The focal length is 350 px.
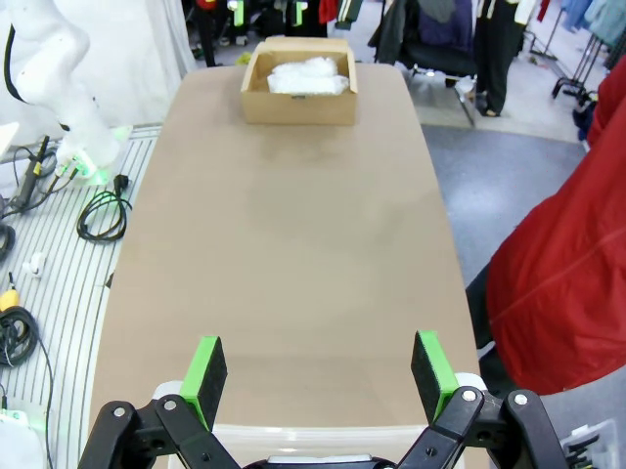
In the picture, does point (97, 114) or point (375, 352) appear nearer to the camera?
point (375, 352)

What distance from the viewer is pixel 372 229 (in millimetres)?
611

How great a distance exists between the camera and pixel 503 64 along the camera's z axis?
1.932 m

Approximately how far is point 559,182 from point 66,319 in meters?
2.585

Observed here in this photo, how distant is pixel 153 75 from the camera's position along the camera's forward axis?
1700mm

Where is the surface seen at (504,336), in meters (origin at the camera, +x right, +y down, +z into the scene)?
(0.382, 0.189, 0.630)

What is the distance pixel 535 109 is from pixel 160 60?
2707mm

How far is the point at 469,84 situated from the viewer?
2.430 metres

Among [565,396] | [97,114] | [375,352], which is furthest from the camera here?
[565,396]

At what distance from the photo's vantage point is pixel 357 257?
0.582 metres

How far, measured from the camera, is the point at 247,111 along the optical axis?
72.7 cm

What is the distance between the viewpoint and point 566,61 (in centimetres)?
290.2

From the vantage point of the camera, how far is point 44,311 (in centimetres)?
65.6

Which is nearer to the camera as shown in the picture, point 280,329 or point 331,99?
point 280,329

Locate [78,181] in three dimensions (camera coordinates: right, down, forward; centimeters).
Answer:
(-66.7, -17.4, 85.1)

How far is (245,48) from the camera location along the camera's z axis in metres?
2.551

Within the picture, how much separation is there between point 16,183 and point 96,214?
455 millimetres

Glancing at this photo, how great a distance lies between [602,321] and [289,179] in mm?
599

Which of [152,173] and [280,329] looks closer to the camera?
[280,329]

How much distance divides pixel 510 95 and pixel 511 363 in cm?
259.8

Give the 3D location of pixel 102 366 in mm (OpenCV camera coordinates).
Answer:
(-334, 197, 471)

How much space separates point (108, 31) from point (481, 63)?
90.70 inches

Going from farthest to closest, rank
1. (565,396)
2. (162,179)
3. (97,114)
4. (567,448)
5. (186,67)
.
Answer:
(186,67), (565,396), (567,448), (97,114), (162,179)
